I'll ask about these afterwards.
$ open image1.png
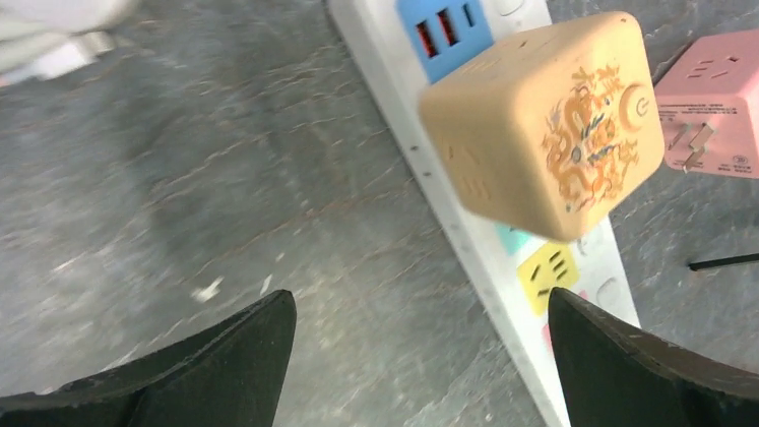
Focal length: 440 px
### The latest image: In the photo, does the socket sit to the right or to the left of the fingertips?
right

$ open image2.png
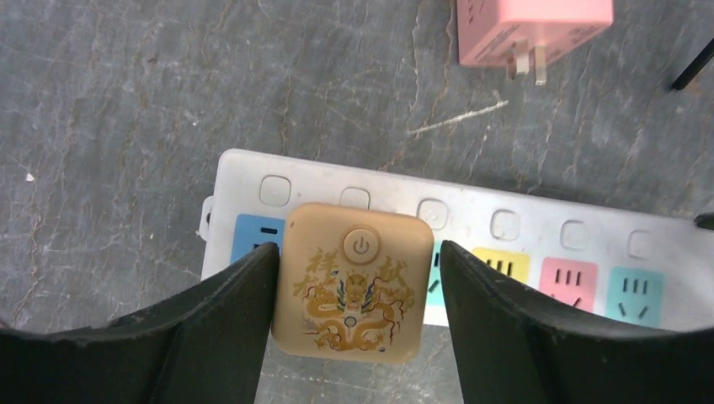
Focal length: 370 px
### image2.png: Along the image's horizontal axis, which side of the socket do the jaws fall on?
left

